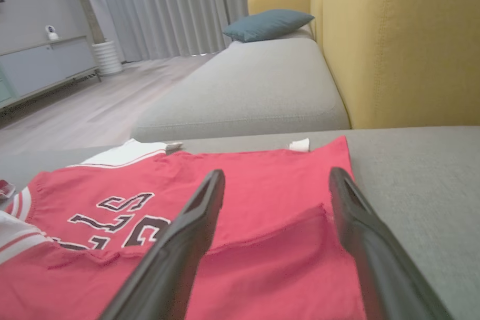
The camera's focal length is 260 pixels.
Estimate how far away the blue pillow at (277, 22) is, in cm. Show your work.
Actual span ≈ 51.5 cm
Edge pixels: (229, 36), (307, 14)
Span in pixels = √((307 - 229)² + (36 - 14)²) = 81 px
Depth = focal length · actual span / span in pixels = 260 · 51.5 / 81 = 165.3 cm
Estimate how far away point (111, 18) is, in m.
3.498
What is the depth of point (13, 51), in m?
1.956
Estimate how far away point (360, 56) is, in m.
0.522
